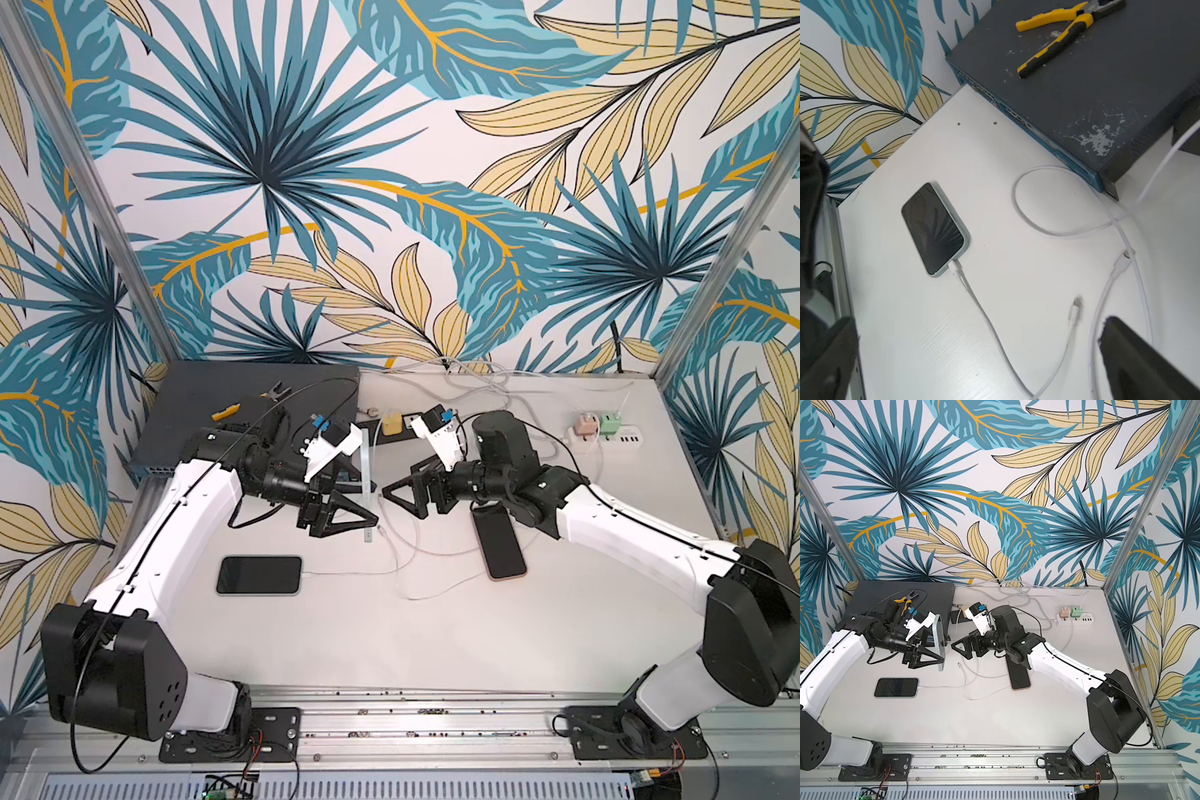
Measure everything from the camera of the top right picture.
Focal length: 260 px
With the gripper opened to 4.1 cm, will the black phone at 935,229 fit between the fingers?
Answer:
No
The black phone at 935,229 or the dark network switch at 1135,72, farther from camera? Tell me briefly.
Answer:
I think the black phone.
